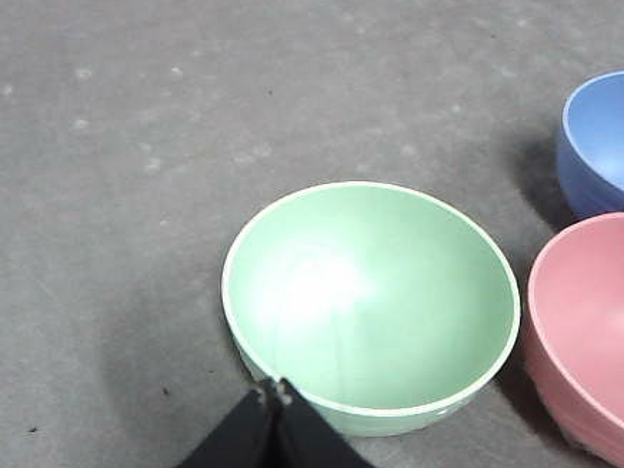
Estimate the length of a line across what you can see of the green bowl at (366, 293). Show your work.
Real size ≈ 14.9 cm
Edge pixels: (245, 225), (490, 377)
Size in the image = √((490 - 245)² + (377 - 225)²) = 288 px
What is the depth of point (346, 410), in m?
0.29
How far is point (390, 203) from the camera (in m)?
0.38
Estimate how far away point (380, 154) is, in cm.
51.5
